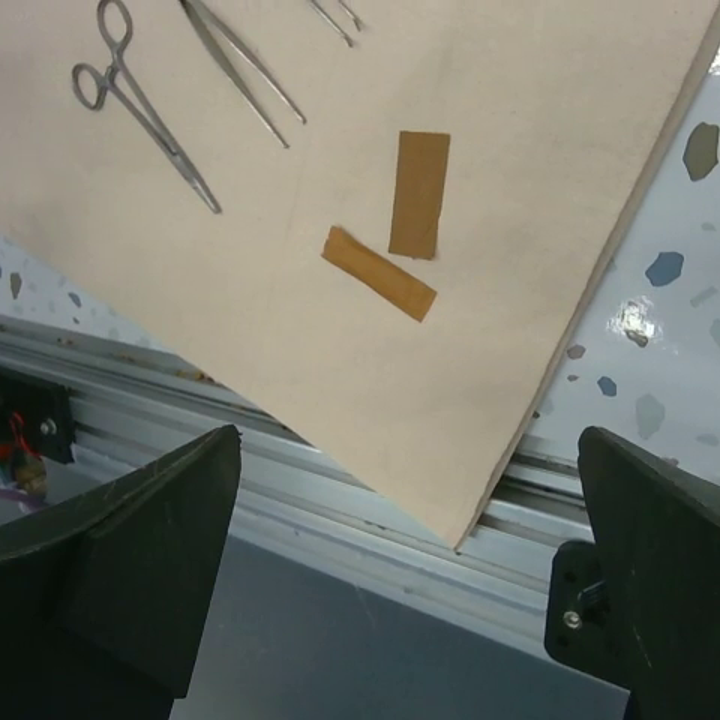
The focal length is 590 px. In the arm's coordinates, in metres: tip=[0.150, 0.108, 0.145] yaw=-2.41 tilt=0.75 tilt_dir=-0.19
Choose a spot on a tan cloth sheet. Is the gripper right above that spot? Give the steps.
Tan cloth sheet: pixel (554, 93)
Going straight down, the gripper lands at: (561, 330)
Offset right in the picture ~ -0.009 m
Offset up in the picture ~ 0.097 m
Picture right, in the arm's axes = (cos(yaw), sin(yaw)) = (cos(-2.41), sin(-2.41)) = (-0.744, -0.668)
Picture up, in the arm's axes = (-sin(yaw), cos(yaw)) = (0.668, -0.744)
Move = offset right * picture right + offset up * picture up = -0.009 * (-0.744, -0.668) + 0.097 * (0.668, -0.744) = (0.071, -0.066) m
New position = tip + move = (0.150, 0.108) + (0.071, -0.066) = (0.221, 0.042) m
Length of the move = sqrt(0.071**2 + (-0.066)**2) = 0.097 m
Lined up (within 0.02 m)? 0.097 >= 0.02, so no
